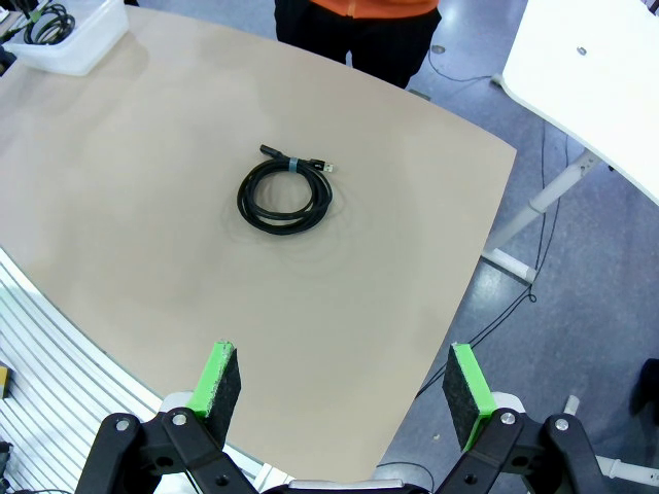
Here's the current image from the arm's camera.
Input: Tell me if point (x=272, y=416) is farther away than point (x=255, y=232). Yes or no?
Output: No
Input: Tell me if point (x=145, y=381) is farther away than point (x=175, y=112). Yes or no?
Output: No
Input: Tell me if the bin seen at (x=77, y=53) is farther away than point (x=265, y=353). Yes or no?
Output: Yes
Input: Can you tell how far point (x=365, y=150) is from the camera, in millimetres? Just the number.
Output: 549
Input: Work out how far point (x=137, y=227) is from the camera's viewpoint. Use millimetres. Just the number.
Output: 505
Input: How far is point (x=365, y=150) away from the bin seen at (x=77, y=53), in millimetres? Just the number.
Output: 607
